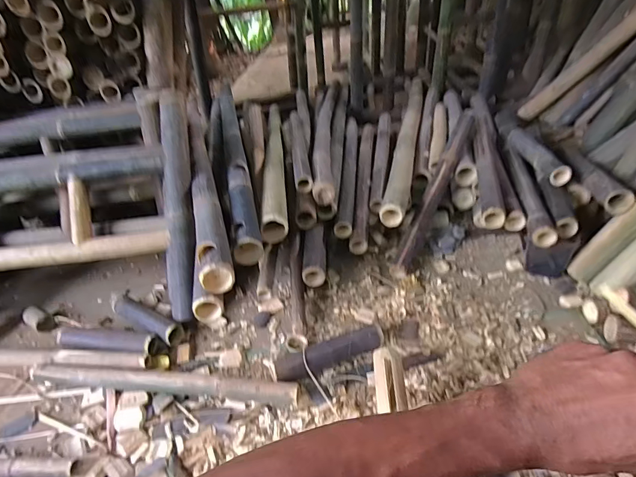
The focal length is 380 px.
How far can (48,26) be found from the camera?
108.9 cm

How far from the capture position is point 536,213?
1.013 metres

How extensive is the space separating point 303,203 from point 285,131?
2.386 feet

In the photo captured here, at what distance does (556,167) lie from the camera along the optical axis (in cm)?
110.5

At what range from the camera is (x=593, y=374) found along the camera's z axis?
0.285 meters

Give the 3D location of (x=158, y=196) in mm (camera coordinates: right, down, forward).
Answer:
(-507, -134, 1169)

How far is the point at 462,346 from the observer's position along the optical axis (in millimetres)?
899

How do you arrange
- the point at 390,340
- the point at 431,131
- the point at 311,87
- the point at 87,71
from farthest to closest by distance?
the point at 311,87 → the point at 431,131 → the point at 87,71 → the point at 390,340

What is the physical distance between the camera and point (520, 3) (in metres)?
2.353

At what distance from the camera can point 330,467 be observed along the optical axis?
0.259m

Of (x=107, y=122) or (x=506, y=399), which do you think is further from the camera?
(x=107, y=122)

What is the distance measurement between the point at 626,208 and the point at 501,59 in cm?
133.4

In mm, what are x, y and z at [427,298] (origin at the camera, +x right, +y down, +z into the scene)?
(285, 159, 1034)

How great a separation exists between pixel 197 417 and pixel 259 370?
165 mm

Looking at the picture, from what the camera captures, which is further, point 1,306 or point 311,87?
point 311,87

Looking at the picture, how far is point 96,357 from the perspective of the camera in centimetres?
87.6

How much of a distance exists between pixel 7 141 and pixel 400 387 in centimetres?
127.3

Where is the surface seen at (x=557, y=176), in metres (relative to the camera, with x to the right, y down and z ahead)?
(0.644, -0.167, 1.093)

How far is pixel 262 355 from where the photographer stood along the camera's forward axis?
0.914m

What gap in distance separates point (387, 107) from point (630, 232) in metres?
1.379

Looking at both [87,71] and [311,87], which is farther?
[311,87]

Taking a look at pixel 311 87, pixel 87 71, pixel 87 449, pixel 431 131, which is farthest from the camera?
pixel 311 87

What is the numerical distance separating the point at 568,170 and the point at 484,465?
103.1 cm
